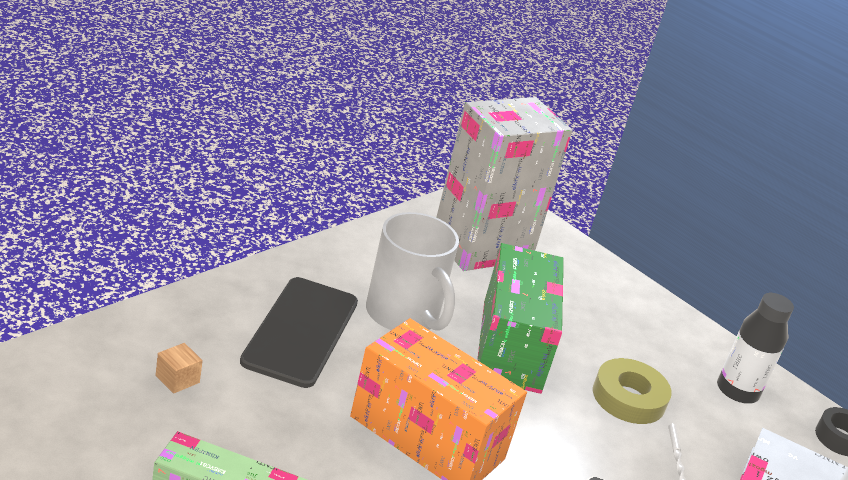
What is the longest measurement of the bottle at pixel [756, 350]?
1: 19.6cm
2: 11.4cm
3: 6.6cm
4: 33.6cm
2: 11.4cm
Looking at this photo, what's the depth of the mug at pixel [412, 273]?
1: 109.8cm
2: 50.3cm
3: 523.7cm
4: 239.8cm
1: 109.8cm
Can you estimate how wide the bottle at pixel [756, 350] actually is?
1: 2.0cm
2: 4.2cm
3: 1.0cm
2: 4.2cm
